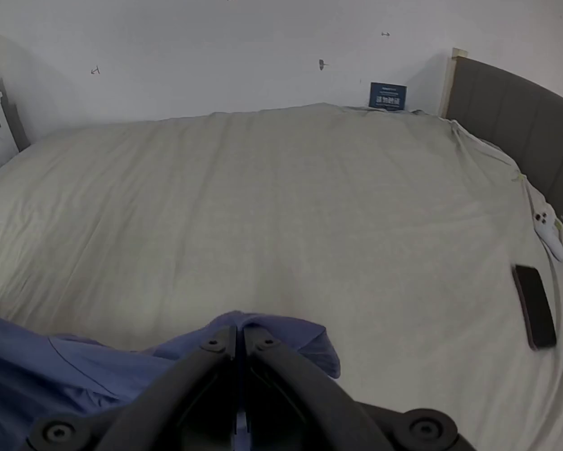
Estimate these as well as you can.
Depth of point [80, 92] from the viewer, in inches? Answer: 32.4 in.
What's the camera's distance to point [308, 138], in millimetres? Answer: 685 mm.
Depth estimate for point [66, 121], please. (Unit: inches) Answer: 35.4 in.
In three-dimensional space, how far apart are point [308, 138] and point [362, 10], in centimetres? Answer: 64.6 cm.
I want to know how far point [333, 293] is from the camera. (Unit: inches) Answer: 12.9 in.
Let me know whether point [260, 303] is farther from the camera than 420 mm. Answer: No.
